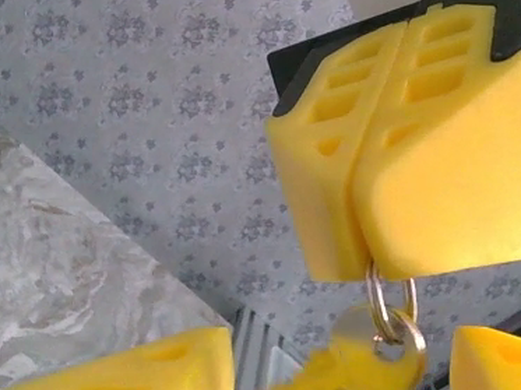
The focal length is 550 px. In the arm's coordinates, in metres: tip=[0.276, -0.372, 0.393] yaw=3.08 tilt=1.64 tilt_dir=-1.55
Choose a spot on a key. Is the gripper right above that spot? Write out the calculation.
Key: at (352, 366)
Spot straight below the gripper: (341, 356)
Offset right in the image: about -0.002 m
Offset up in the image: about -0.007 m
Image right, in the arm's axes = (cos(yaw), sin(yaw)) = (cos(3.08), sin(3.08)) = (-0.998, 0.062)
Image up, in the arm's axes = (-sin(yaw), cos(yaw)) = (-0.062, -0.998)
Move = offset right * image right + offset up * image up = -0.002 * (-0.998, 0.062) + (-0.007) * (-0.062, -0.998) = (0.002, 0.007) m
New position = tip + move = (0.276, -0.372) + (0.002, 0.007) = (0.278, -0.365) m
Distance to move = sqrt(0.002^2 + 0.007^2) = 0.007 m
Lined up (within 0.02 m)? 0.007 < 0.02, so yes
